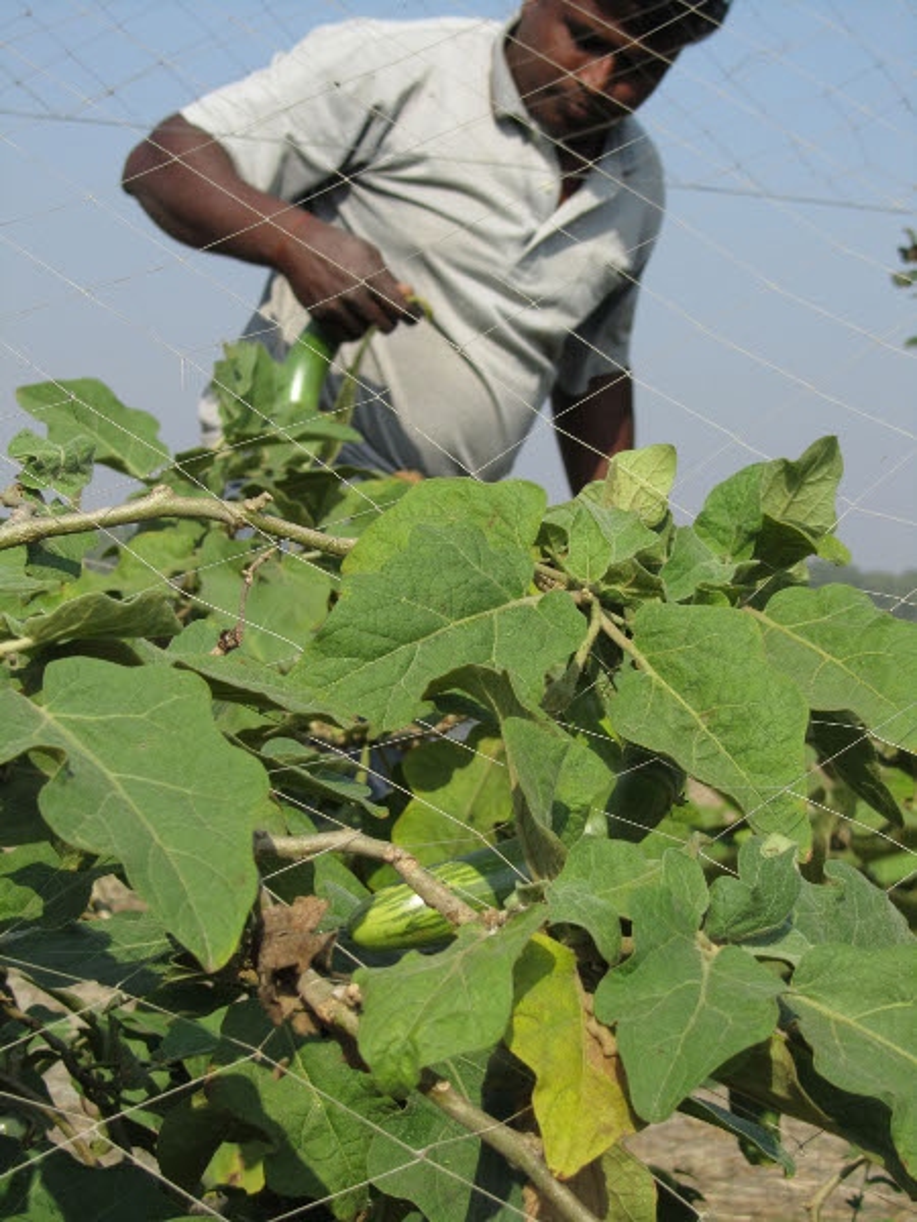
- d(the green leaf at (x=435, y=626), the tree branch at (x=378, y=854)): 16 cm
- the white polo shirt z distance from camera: 277 cm
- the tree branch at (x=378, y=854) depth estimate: 152 cm
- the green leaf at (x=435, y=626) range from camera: 162 cm
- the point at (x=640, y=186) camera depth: 289 cm
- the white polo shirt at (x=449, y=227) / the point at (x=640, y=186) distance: 25 cm
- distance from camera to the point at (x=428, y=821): 181 cm
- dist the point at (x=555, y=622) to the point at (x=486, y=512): 9 cm
